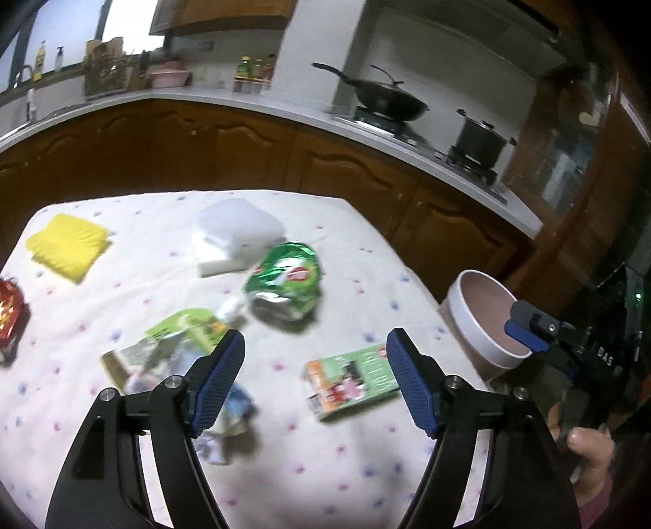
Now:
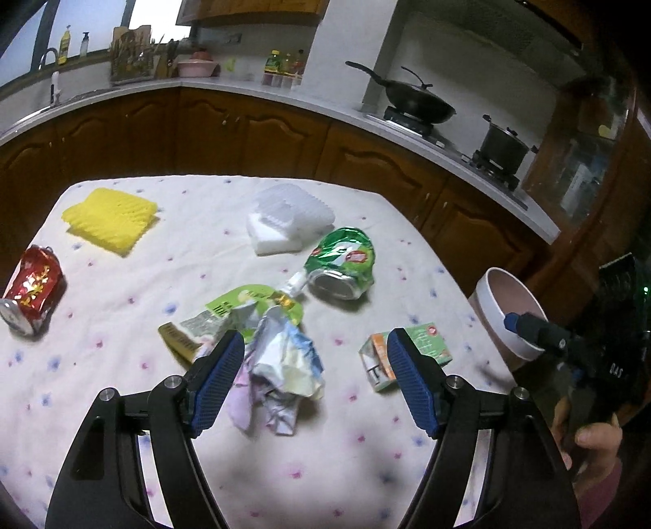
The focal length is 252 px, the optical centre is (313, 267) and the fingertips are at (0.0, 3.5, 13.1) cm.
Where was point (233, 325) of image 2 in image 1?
[165, 354]
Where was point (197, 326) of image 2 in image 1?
[134, 354]
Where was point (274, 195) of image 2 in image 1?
[217, 212]
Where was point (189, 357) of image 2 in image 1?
[122, 385]
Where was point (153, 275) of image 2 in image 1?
[102, 302]
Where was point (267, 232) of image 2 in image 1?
[210, 251]
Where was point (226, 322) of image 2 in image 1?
[155, 352]
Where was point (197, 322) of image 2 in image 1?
[135, 350]
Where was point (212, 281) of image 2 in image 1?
[155, 306]
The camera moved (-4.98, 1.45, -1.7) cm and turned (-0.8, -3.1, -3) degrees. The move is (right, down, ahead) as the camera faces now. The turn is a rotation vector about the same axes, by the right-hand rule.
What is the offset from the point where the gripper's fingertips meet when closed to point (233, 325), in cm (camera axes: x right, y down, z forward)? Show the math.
Match in image 1: (165, 354)
Lens distortion: too large to triangulate
Depth by eye ≈ 18.8 cm
Right of the camera ≈ -6.3 cm
Down from the camera ≈ 4.6 cm
From the fingertips = (right, down, depth) - fingertips = (-6.3, 4.6, 18.8) - (0.0, 3.5, 13.1) = (-6.3, 1.1, 5.7) cm
Would the fingertips close on that exact spot? no
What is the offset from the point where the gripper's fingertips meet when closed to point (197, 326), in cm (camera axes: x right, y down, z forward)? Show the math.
Match in image 1: (134, 354)
Lens distortion: too large to triangulate
Depth by eye ≈ 19.4 cm
Right of the camera ≈ -9.9 cm
Down from the camera ≈ 5.0 cm
From the fingertips = (right, down, depth) - fingertips = (-9.9, 5.0, 19.4) - (0.0, 3.5, 13.1) = (-9.9, 1.5, 6.3) cm
Would the fingertips close on that exact spot? no
